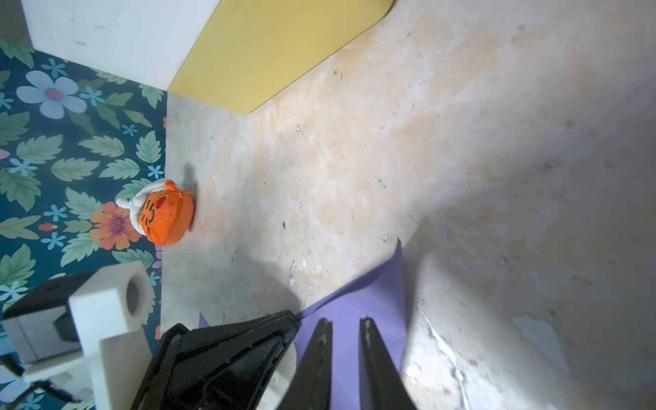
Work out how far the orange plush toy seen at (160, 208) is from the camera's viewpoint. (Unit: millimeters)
340mm.
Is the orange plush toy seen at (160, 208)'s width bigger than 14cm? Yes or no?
No.
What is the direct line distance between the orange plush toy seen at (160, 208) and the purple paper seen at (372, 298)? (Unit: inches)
14in.
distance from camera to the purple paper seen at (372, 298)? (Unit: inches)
6in.
